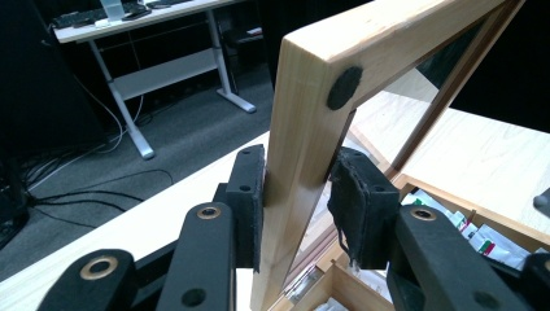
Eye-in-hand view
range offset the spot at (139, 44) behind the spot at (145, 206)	134 cm
